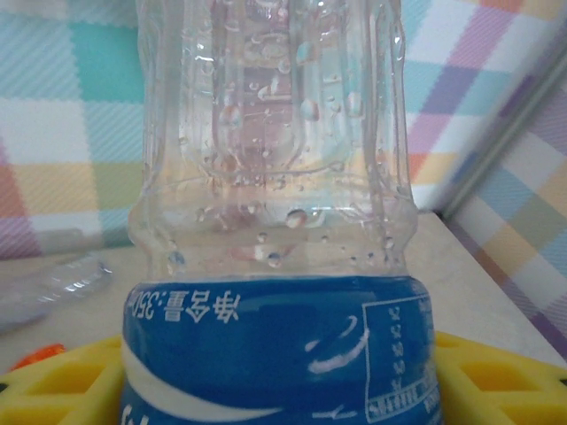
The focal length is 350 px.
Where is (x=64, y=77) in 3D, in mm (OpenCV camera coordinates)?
(-234, -149, 376)

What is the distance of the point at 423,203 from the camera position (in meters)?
0.834

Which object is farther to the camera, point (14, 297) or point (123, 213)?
point (123, 213)

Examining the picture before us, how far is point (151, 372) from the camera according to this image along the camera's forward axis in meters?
0.058

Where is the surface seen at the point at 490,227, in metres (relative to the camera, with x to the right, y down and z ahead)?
(0.488, 0.033, 0.795)

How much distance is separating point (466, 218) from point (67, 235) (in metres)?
0.847

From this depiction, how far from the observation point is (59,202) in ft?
1.584

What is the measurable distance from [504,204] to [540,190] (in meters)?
0.078

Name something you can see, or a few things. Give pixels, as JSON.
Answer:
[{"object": "blue label", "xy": [275, 345]}]

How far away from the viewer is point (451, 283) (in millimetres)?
689

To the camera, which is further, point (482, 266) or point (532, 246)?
point (482, 266)

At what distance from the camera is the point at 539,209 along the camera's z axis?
0.697 m

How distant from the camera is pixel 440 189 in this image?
82.5cm

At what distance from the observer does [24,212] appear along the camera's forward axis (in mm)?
474

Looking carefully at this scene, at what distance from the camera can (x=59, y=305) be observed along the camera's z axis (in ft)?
1.562

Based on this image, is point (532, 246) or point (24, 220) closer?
point (24, 220)

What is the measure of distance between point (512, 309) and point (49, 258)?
2.730 feet

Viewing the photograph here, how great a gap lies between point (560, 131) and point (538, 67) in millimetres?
128
